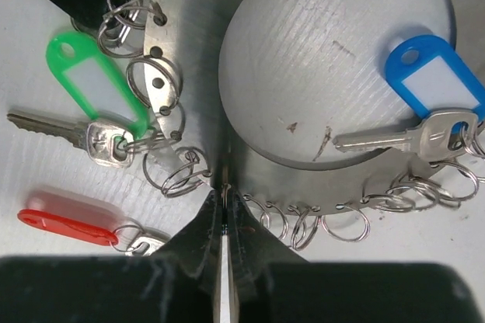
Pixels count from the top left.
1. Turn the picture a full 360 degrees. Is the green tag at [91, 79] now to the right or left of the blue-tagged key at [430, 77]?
left
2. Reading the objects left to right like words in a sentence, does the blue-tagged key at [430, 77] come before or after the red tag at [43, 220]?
after
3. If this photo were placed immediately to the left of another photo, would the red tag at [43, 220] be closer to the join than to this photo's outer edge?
no
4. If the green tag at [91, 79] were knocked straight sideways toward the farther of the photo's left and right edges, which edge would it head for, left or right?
right
